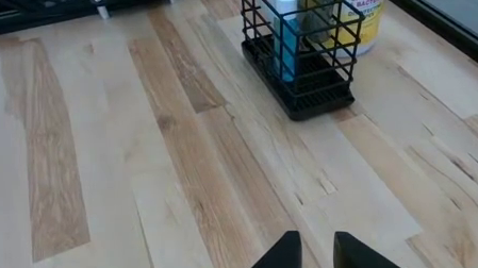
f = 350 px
the small blue bottle vertical misalignment, end effector frame = Up by 0.081 meters.
fingertips to the small blue bottle along approach axis = 0.296 meters.
the small blue bottle lateral position vs fingertips = Left by 0.006 meters.
